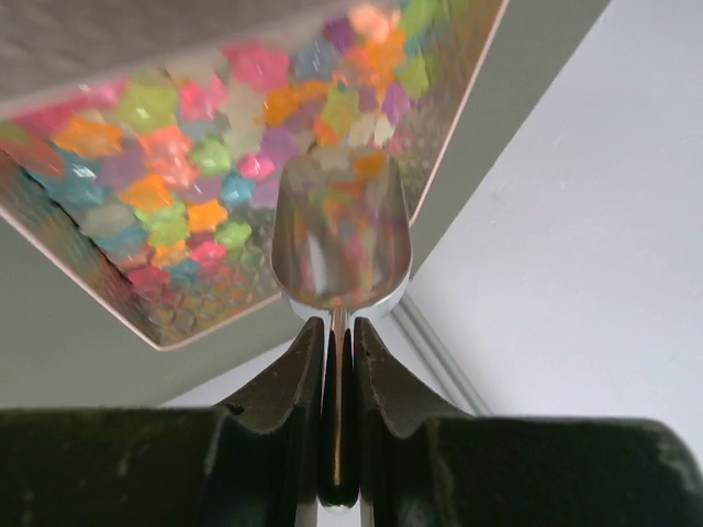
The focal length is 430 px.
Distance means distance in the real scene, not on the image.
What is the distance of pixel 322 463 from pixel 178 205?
0.153 metres

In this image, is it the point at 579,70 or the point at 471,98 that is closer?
the point at 471,98

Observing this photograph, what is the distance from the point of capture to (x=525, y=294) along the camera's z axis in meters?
0.456

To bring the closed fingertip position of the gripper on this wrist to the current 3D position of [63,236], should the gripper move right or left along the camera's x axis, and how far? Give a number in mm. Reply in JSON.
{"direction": "left", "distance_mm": 100}

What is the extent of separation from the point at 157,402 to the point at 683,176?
1.671 feet

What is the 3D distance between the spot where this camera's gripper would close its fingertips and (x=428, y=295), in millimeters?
476

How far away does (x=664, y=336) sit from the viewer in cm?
34.5

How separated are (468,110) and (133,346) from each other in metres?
0.298

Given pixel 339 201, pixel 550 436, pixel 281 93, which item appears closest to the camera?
pixel 550 436

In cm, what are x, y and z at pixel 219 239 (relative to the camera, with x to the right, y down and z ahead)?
(-7.5, -1.6, 24.5)

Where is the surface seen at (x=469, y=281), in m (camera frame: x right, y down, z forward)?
(0.144, 0.017, 0.524)

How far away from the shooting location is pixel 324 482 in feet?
0.305

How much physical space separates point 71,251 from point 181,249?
3.06 inches

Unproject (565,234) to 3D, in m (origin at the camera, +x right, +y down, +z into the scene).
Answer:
(0.194, -0.030, 0.388)

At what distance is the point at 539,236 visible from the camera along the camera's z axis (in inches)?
16.22

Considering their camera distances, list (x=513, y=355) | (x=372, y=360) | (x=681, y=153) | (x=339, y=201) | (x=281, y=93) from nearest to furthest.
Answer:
(x=372, y=360), (x=339, y=201), (x=281, y=93), (x=681, y=153), (x=513, y=355)

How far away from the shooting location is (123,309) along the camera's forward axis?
0.193 m

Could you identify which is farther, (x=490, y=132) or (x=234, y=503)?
(x=490, y=132)

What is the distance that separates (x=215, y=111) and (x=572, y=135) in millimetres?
296

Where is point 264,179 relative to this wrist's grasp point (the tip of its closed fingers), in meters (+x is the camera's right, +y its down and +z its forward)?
(-0.042, -0.066, 0.075)

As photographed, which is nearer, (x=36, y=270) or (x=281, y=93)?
(x=281, y=93)

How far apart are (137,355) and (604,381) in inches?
16.53

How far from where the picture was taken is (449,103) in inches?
7.86

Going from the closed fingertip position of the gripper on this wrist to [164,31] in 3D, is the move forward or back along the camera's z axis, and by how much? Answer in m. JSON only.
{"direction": "back", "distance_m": 0.052}

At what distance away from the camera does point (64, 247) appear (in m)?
0.148

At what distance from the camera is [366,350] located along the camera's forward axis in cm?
10.9

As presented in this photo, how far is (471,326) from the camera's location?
55.4 centimetres
